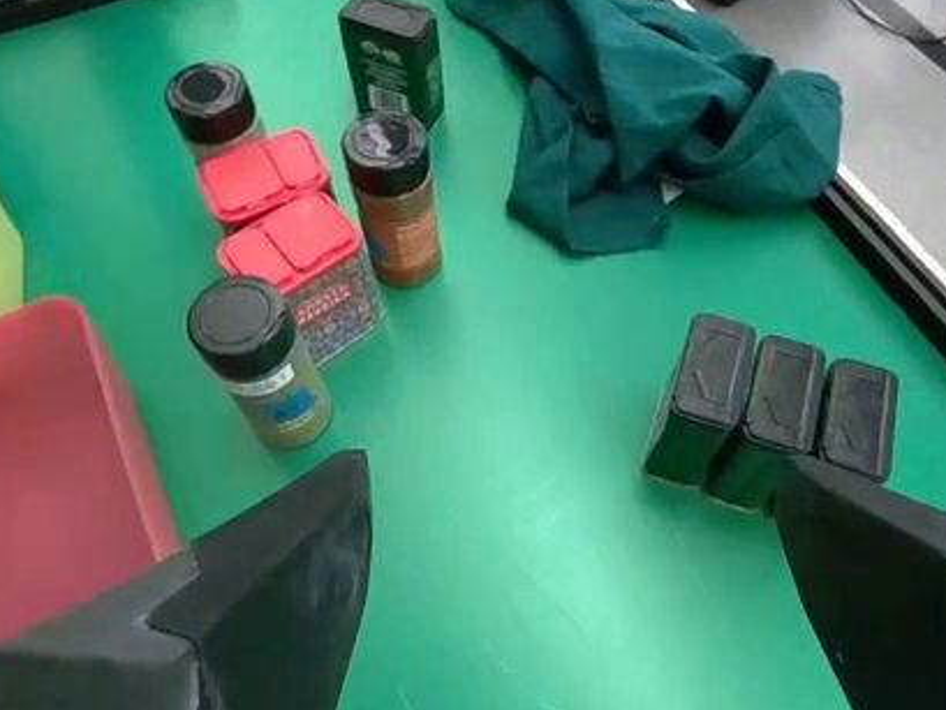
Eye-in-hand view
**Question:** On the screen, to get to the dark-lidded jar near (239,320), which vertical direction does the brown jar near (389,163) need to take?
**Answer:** down

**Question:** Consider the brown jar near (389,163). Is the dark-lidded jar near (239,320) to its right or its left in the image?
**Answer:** left

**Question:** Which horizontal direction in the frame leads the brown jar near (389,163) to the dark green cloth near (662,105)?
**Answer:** right

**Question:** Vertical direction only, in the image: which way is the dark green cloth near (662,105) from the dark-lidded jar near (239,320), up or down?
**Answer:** up

